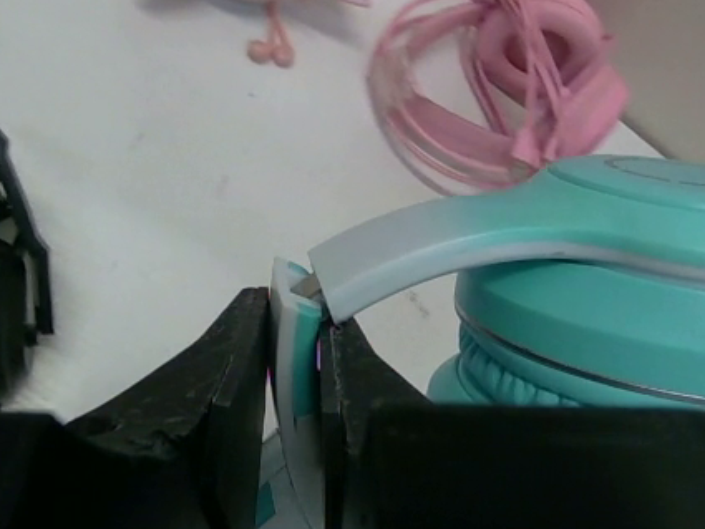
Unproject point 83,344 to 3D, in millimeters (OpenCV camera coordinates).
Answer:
(-161, 48, 384)

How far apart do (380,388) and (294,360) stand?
0.113 ft

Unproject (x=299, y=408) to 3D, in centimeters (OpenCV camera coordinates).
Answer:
(-1.0, 2.7, 12.4)

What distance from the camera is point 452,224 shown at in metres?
0.121

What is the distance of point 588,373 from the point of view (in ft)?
0.391

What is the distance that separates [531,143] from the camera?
19.81 inches

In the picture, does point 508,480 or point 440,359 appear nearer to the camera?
point 508,480

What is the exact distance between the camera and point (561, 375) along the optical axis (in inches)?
4.82

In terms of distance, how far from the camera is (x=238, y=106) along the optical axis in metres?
0.472

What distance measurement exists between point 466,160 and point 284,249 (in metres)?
0.157

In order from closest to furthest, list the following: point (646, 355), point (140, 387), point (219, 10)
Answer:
1. point (140, 387)
2. point (646, 355)
3. point (219, 10)

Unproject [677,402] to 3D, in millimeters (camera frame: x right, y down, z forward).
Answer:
(55, 23, 113)

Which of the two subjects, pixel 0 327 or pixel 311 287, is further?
pixel 0 327

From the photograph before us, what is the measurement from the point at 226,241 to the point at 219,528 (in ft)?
1.224

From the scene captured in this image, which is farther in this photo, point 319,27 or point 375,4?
point 375,4

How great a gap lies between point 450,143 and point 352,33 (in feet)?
0.433

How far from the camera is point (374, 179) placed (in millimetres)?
515

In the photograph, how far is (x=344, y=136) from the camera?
51.1 centimetres

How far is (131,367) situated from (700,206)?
350mm

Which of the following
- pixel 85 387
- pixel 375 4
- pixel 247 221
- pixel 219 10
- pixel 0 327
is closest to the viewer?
pixel 0 327

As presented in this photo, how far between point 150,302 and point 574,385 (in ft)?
1.093

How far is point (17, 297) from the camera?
32.0 centimetres

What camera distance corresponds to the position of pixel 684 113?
646 mm
